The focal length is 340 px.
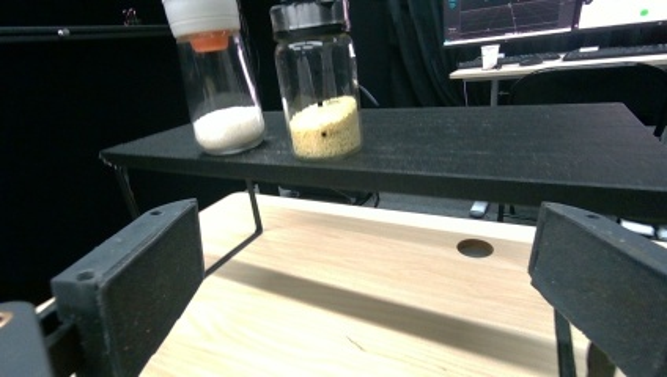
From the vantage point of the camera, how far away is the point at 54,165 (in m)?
1.06

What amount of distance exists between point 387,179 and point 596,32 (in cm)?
192.0

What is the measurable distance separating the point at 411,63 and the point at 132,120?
1.65 metres

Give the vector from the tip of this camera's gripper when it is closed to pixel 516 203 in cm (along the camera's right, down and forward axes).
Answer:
(9.3, 0.2, 7.5)

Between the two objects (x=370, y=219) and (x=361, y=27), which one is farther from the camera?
(x=361, y=27)

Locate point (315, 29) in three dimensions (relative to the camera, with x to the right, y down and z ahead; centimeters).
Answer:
(-1.1, -10.2, 21.8)

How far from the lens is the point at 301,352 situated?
36.3 centimetres

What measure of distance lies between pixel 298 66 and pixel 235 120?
8.9cm

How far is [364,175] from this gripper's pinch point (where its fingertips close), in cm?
11.7

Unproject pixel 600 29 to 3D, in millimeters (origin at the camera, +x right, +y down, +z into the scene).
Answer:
(1194, -711, 1516)

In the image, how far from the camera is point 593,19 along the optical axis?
1522 millimetres

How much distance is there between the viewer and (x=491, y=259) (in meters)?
0.47

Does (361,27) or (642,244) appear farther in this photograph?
(361,27)

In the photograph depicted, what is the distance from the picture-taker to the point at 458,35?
175.7 centimetres

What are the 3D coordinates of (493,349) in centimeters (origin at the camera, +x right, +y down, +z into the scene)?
(15.9, 16.1, 33.7)

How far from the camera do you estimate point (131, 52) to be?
1.24 m

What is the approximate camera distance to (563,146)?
0.722 ft

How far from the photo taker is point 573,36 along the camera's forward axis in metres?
1.64

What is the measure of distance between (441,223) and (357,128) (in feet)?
1.20

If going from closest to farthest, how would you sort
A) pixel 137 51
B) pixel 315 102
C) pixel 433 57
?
pixel 315 102, pixel 137 51, pixel 433 57

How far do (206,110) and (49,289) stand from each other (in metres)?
1.20

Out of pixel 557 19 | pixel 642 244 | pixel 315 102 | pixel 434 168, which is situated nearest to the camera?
pixel 642 244

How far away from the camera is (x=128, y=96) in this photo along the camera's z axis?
4.092 ft

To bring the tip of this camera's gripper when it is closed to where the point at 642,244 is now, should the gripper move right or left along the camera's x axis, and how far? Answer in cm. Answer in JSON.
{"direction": "right", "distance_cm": 5.3}

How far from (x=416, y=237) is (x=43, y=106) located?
116.0cm

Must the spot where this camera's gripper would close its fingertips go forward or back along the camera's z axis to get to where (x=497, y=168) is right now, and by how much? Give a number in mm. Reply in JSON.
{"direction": "forward", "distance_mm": 89}

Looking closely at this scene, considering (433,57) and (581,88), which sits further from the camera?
(433,57)
